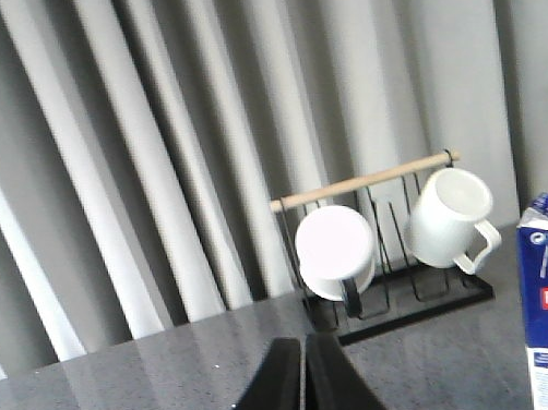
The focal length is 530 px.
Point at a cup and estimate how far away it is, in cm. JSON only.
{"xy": [452, 208], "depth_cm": 60.4}
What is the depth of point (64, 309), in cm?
76.5
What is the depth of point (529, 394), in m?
0.507
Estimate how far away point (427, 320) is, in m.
0.670
